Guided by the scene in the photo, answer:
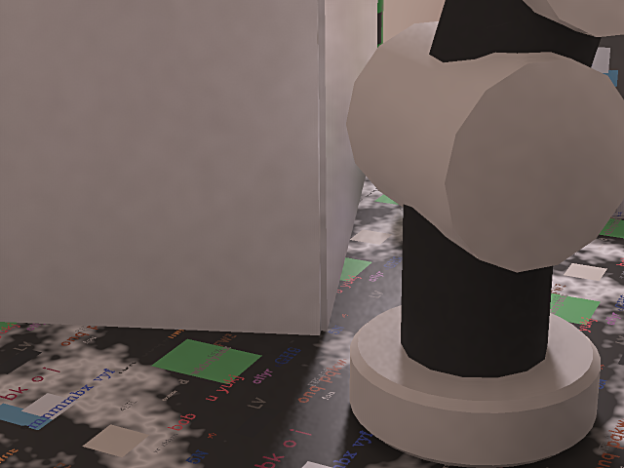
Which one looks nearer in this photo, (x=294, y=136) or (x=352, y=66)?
(x=294, y=136)

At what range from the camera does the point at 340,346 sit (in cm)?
63.6

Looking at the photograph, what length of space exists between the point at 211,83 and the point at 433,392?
0.210m

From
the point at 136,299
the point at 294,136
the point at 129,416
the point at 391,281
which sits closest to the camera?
the point at 129,416

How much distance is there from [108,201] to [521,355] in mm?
251

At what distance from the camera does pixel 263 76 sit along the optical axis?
1.966 ft

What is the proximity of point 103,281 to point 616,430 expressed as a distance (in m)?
0.298

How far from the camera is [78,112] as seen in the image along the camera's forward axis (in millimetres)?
619

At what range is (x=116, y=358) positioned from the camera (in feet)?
2.051

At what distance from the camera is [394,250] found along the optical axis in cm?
77.4

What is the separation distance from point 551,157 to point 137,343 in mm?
277

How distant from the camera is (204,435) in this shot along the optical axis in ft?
1.794

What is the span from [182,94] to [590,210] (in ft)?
0.765

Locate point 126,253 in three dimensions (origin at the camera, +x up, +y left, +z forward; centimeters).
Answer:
(-1.1, 10.7, 64.6)

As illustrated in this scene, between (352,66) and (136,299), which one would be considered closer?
(136,299)

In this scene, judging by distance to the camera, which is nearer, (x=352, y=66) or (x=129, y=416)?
(x=129, y=416)

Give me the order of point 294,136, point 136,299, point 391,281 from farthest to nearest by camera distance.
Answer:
point 391,281 → point 136,299 → point 294,136

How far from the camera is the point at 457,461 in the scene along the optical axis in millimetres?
513

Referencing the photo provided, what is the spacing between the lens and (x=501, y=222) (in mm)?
478

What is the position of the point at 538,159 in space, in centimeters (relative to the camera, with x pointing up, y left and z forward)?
(3.2, -9.6, 47.5)

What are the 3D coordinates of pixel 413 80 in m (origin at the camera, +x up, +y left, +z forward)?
(0.069, -0.046, 0.501)

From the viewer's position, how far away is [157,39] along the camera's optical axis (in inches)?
23.59

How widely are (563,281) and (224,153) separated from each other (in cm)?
24.5
